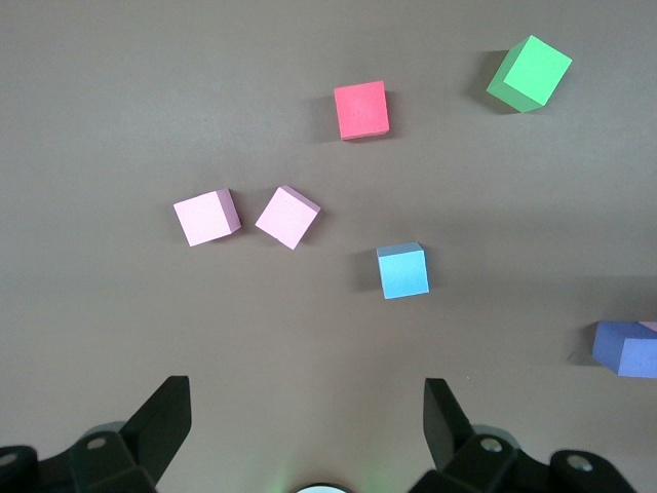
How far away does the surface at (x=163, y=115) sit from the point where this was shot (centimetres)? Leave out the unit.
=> 55.8
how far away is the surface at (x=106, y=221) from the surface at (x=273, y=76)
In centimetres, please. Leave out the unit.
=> 32.7
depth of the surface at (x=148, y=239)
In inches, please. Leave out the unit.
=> 23.5
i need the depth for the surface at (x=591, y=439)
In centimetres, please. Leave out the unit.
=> 64.7
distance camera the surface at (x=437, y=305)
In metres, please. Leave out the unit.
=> 0.606
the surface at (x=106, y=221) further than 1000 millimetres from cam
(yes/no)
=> no
